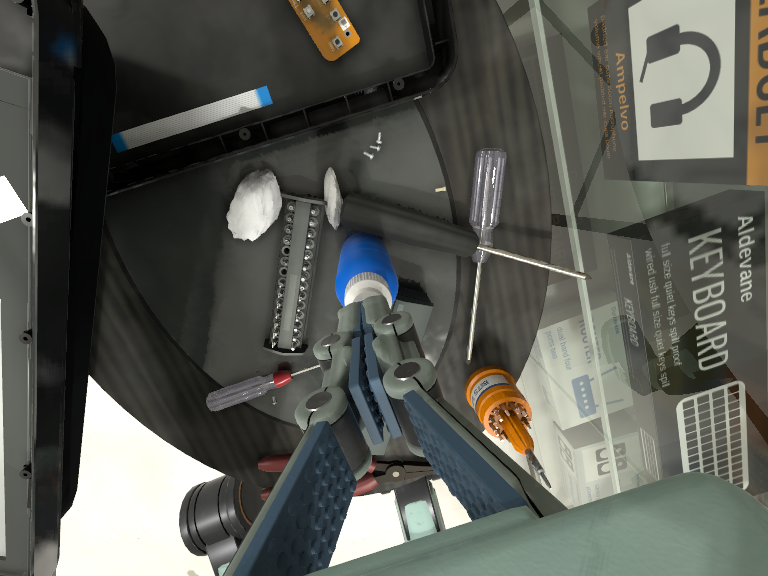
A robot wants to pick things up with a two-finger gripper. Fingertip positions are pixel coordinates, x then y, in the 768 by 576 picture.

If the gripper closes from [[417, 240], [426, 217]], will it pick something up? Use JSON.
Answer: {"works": false, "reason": "too_narrow"}

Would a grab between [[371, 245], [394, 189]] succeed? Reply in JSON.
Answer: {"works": true}

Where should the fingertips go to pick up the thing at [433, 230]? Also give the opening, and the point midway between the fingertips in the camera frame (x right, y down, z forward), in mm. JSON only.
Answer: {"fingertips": [[368, 244], [391, 189]], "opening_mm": 52, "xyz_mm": [-4, -61, 318]}

